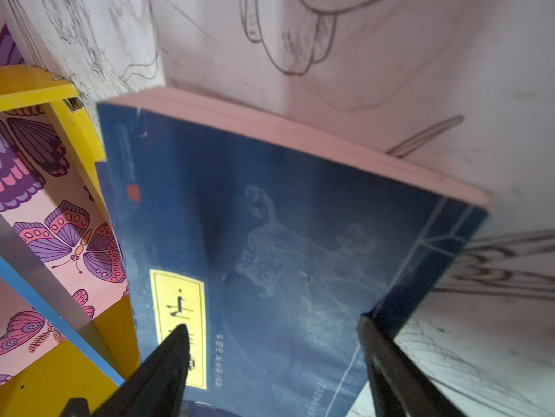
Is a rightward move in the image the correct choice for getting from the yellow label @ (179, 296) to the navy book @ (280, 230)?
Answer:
yes
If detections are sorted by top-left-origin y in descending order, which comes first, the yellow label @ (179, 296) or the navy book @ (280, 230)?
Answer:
the yellow label
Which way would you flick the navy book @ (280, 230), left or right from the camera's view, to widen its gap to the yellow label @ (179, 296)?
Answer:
right
